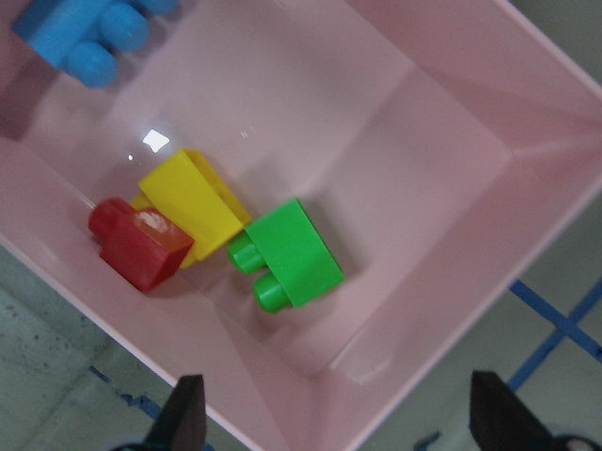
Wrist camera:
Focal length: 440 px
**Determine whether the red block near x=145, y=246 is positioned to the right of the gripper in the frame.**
No.

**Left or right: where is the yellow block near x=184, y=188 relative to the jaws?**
Left.

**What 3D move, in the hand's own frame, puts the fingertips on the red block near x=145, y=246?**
105 mm left / 34 mm up / 102 mm forward.

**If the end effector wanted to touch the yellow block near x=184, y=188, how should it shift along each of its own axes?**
87 mm left / 68 mm up / 126 mm forward.

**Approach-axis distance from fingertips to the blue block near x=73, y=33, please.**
About 133 mm.

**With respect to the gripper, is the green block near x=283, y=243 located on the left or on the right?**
Left.

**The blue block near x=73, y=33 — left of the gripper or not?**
Yes.

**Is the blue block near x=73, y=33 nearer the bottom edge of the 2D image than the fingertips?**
No.

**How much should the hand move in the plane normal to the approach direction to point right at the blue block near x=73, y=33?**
157 mm left / 165 mm up.

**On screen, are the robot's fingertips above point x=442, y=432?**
Yes.

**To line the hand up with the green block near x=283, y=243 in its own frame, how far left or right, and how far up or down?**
25 mm left / 33 mm up.

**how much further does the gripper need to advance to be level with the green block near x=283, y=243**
About 122 mm.

